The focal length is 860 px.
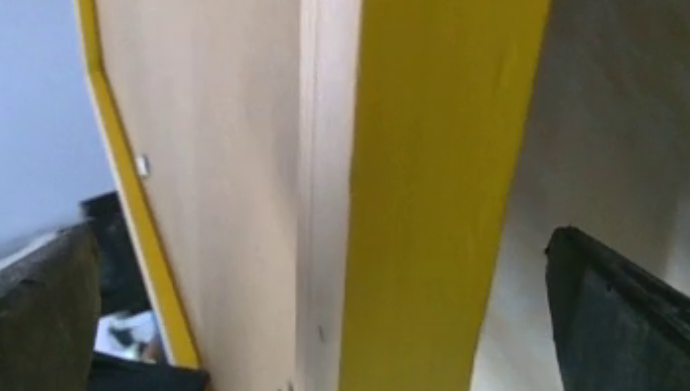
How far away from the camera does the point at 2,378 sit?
4.11 inches

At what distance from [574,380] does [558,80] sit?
2.31 inches

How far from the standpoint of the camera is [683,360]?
0.305 feet

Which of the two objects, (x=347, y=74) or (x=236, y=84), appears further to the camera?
(x=236, y=84)

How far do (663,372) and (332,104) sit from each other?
1.89 inches

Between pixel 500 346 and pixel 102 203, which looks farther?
pixel 102 203

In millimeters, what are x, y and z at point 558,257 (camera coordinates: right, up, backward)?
(35, -10, -142)

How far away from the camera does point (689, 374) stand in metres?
0.092

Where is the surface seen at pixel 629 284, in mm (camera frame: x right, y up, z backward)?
(37, -12, -113)

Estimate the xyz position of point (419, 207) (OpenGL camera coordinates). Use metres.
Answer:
(0.009, -0.001, -0.099)

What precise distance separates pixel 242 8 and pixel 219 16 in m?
0.020

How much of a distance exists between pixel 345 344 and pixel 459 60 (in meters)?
0.041

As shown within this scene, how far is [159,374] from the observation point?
0.282m

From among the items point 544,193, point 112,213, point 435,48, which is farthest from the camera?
point 112,213

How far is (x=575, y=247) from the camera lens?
0.437ft

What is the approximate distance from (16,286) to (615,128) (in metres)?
0.101

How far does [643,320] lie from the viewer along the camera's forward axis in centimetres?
10.4

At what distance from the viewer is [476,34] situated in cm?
8.6

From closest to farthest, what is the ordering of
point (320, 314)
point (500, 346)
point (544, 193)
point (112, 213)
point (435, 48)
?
point (435, 48) → point (320, 314) → point (544, 193) → point (500, 346) → point (112, 213)

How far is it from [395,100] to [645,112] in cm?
6.9

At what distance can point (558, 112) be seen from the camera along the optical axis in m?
0.169

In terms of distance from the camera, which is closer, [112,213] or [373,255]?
[373,255]

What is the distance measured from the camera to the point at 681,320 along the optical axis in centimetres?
10.1
